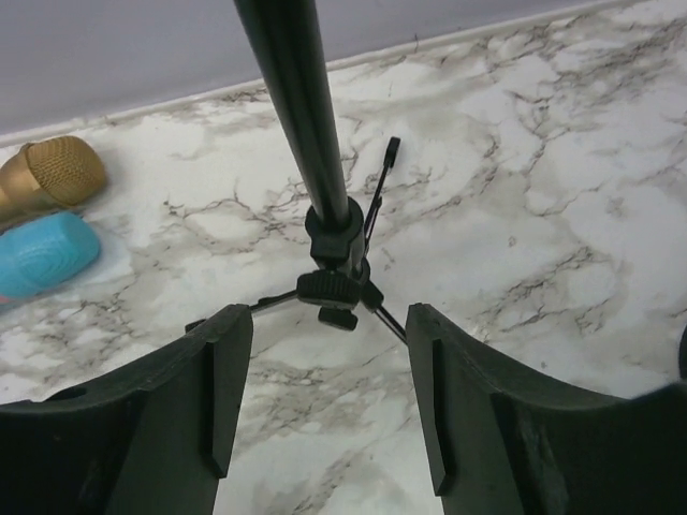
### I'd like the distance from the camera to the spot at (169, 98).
0.334 metres from the camera.

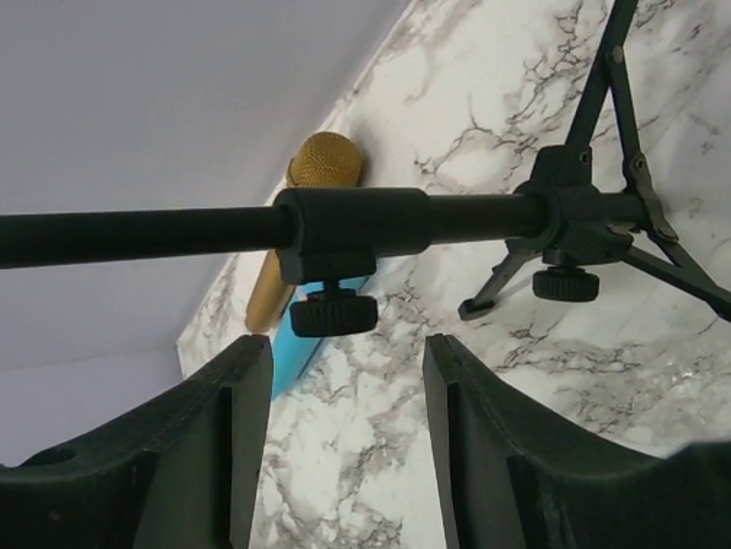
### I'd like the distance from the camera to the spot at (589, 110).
0.185 metres from the camera.

